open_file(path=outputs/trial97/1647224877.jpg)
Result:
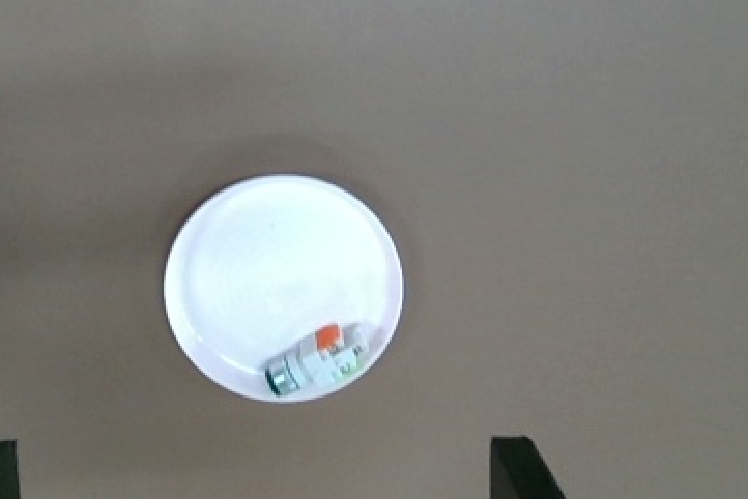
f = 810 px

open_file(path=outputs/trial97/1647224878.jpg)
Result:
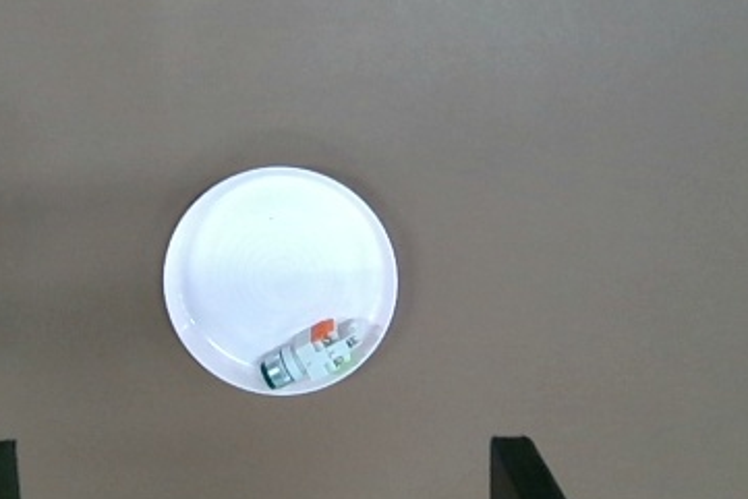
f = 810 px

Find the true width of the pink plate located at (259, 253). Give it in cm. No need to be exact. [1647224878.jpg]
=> 18
